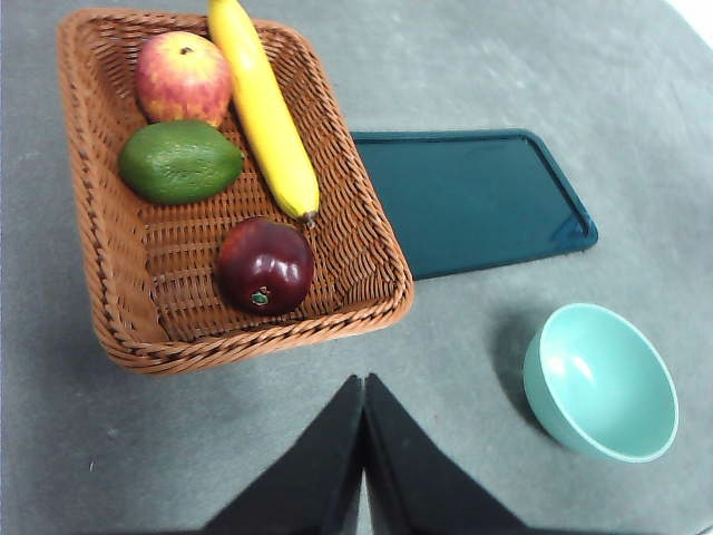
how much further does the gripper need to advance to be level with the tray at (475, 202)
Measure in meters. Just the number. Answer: 0.390
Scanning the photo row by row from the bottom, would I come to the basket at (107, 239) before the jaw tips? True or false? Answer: False
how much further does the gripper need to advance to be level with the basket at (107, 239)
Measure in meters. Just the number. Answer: 0.174
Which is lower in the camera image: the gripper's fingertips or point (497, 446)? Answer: Point (497, 446)
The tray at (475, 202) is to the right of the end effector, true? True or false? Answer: True
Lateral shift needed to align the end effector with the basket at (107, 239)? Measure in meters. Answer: 0.149 to the left
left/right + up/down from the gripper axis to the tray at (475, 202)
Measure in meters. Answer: 0.109 to the right; 0.044 down
